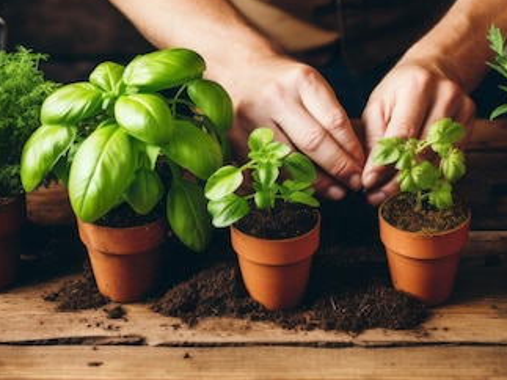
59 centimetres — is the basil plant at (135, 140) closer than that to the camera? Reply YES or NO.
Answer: NO.
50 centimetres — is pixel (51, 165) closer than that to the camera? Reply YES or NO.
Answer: NO.
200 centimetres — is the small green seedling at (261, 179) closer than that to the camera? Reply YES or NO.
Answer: YES.
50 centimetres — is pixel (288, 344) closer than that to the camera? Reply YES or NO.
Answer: NO.
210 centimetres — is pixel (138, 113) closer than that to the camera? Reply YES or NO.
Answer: YES.
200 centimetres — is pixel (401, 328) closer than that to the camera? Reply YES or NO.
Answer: YES.
